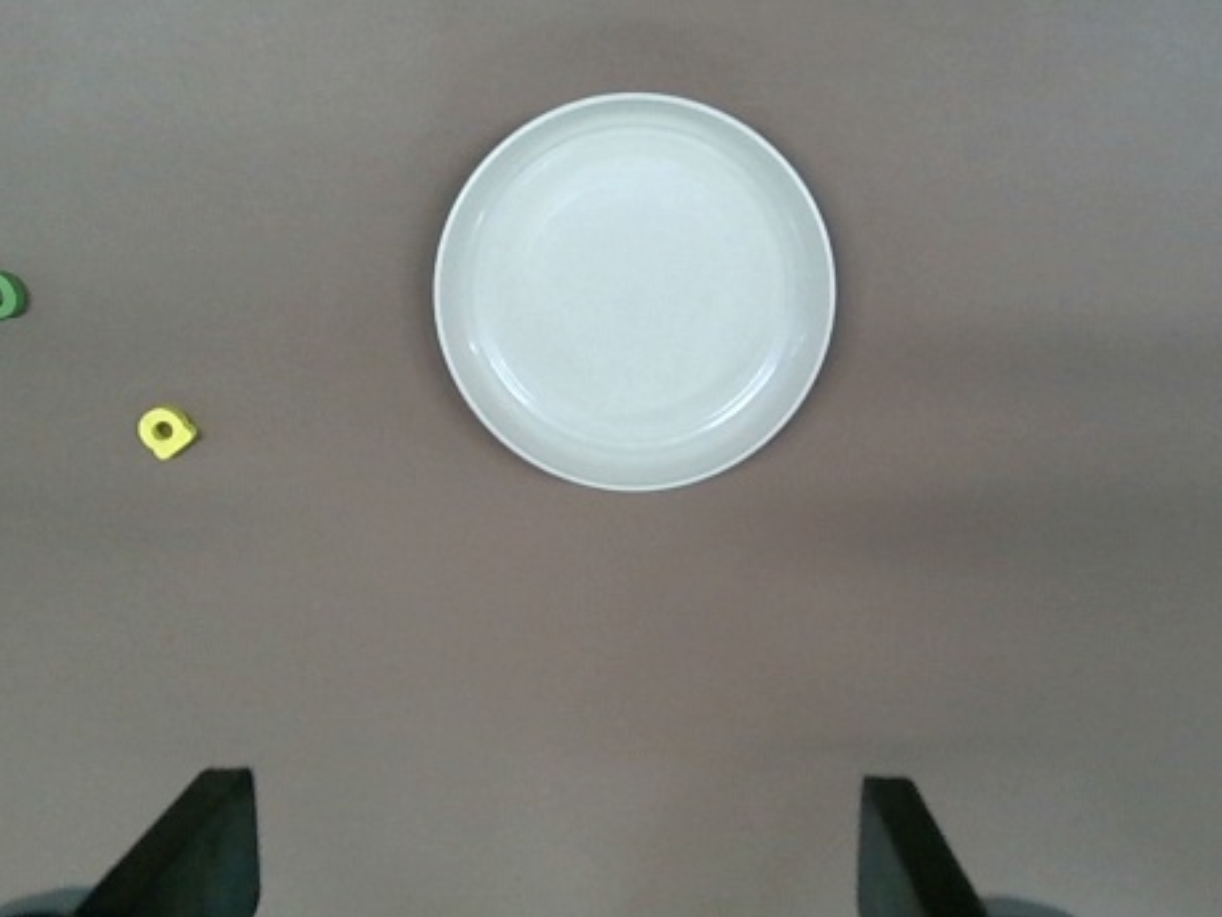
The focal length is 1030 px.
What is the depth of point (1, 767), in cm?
61.1
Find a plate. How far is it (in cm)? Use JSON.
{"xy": [637, 261], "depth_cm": 52.1}
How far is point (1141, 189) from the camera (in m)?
0.52
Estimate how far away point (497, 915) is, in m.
0.64
